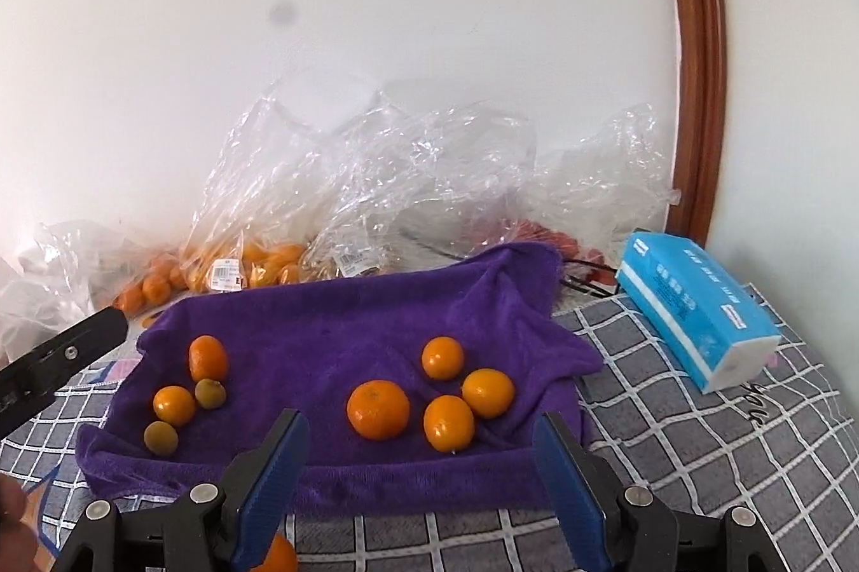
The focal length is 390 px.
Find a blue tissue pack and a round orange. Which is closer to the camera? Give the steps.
Blue tissue pack: at (723, 337), depth ~ 21.7 cm
Round orange: at (376, 405), depth ~ 24.0 cm
Compare the depths: 21.7 < 24.0
Answer: blue tissue pack
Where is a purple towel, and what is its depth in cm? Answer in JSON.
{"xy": [306, 345], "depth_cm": 33.2}
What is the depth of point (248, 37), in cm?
35.2
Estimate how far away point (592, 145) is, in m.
0.414
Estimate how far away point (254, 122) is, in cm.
34.0
